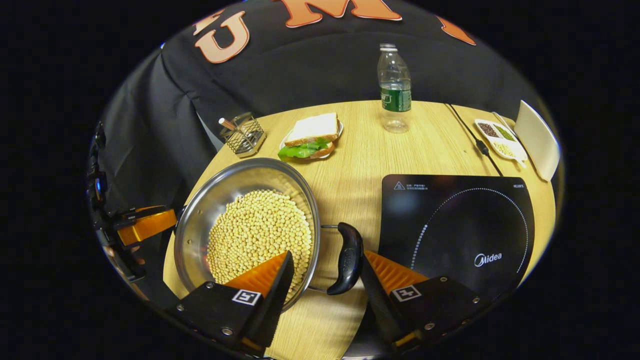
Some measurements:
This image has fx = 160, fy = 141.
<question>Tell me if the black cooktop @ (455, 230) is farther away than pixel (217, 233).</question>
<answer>No.</answer>
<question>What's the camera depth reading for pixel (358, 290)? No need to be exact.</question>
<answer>143 millimetres.</answer>
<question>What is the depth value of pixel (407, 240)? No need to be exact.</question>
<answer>125 millimetres.</answer>
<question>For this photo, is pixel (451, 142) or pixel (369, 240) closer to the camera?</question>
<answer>Pixel (369, 240).</answer>
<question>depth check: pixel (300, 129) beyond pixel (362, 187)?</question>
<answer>Yes.</answer>
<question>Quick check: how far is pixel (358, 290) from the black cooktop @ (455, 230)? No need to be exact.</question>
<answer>121 millimetres.</answer>
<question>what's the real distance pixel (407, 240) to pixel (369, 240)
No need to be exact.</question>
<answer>53 millimetres.</answer>
